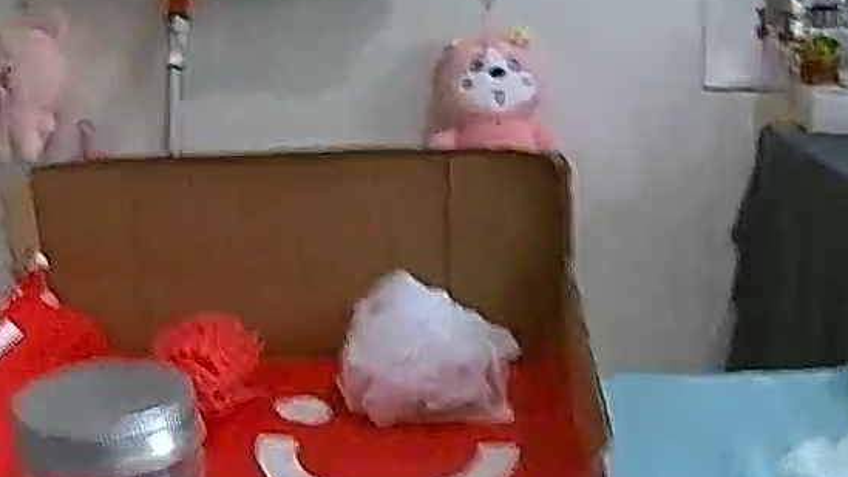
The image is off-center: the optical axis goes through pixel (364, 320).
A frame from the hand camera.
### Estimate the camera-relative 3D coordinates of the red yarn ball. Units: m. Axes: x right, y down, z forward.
(-0.081, 0.050, 0.531)

